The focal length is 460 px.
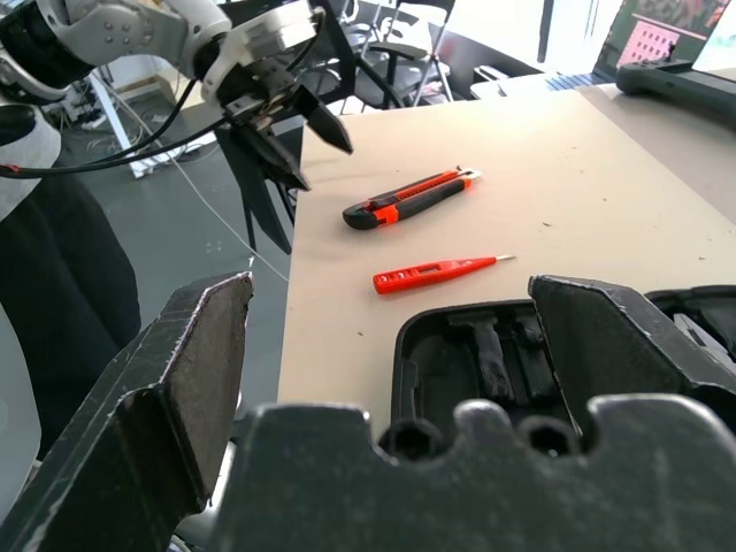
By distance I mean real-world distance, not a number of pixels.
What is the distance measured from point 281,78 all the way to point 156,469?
1.148 feet

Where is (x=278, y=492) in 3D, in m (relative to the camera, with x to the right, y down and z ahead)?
(-0.008, 0.021, 0.043)

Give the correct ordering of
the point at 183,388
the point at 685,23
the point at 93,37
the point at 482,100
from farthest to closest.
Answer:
the point at 685,23
the point at 482,100
the point at 93,37
the point at 183,388

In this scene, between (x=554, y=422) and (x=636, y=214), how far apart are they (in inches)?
17.05

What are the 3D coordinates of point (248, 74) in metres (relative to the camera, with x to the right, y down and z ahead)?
(-0.087, -0.150, 0.345)

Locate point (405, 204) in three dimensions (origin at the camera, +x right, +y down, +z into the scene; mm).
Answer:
(40, -66, 438)

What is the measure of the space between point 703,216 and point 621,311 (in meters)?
0.426

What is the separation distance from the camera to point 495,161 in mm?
514

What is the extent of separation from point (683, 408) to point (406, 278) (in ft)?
1.016

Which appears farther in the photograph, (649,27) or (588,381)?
(649,27)

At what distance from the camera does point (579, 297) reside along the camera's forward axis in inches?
3.19

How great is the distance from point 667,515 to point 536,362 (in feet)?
0.838

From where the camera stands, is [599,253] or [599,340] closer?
[599,340]

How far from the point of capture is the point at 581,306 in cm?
8.1

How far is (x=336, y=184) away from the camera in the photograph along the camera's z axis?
0.508m

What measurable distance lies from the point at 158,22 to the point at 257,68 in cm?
7.9

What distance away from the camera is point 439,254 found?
39.8 centimetres

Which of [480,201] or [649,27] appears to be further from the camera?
[649,27]

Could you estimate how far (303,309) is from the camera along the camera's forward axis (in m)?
0.365

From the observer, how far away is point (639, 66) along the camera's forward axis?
23.65 inches

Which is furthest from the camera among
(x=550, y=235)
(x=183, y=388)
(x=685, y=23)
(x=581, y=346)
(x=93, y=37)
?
(x=685, y=23)

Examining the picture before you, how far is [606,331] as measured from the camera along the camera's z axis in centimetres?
7.3

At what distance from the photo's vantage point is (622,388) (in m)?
0.069
